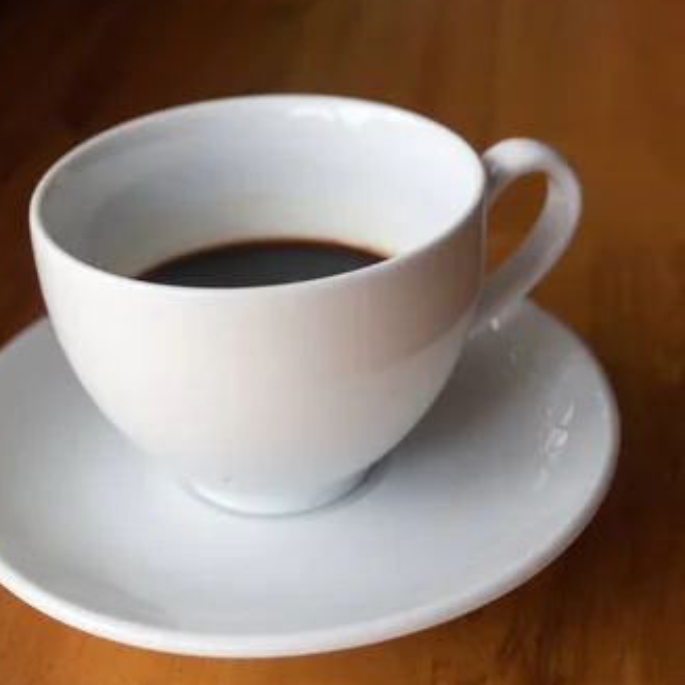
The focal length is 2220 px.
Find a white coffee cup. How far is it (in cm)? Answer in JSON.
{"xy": [292, 340], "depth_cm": 43.7}
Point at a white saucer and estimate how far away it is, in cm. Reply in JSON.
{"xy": [308, 562], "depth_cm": 45.6}
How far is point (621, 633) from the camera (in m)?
0.46
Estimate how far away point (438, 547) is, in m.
0.46
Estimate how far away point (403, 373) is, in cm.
45.5
